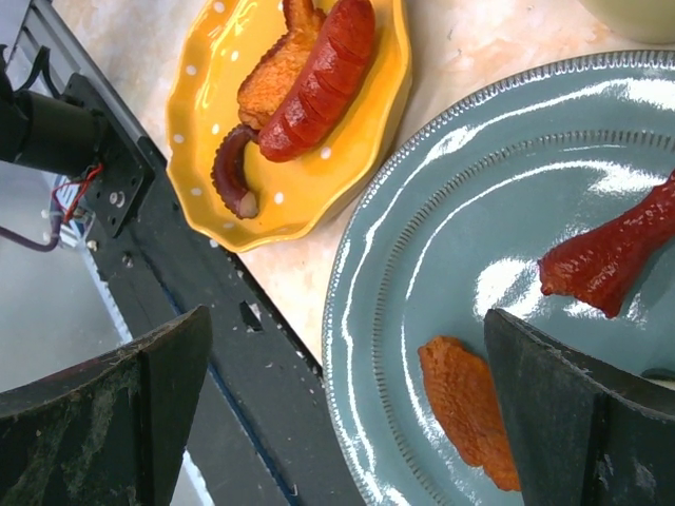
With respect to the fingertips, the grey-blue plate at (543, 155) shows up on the right side of the frame.
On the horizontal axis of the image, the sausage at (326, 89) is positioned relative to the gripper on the left.
